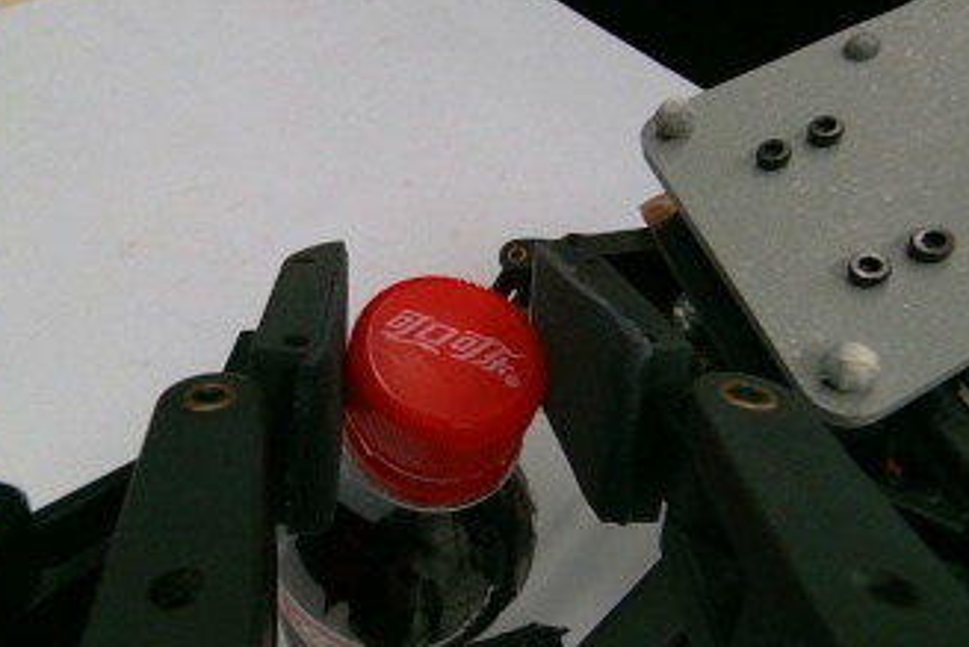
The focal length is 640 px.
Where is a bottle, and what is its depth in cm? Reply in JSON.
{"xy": [406, 577], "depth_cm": 12.4}
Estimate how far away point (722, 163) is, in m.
0.098
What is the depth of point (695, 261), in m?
0.113
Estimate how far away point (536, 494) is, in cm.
27.0
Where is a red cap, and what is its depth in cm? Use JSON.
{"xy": [444, 353], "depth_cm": 9.9}
